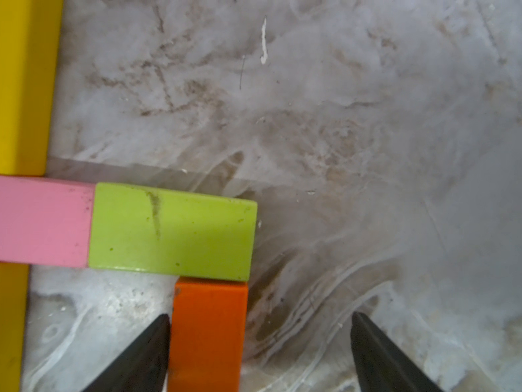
The orange block seen at x=211, y=302 is the target. How far do I shift sideways and vertically to align?
A) right 2 centimeters, up 1 centimeter
B) left 2 centimeters, up 1 centimeter
Answer: B
Which way is the green block seen at x=166, y=231, left or right of the gripper jaws?
A) left
B) right
Answer: A
Depth of the green block seen at x=166, y=231 from the viewer?
A) 8 centimeters
B) 12 centimeters
C) 18 centimeters
Answer: A
you need to point at the green block seen at x=166, y=231 - up or down in your camera picture?
A) down
B) up
Answer: B
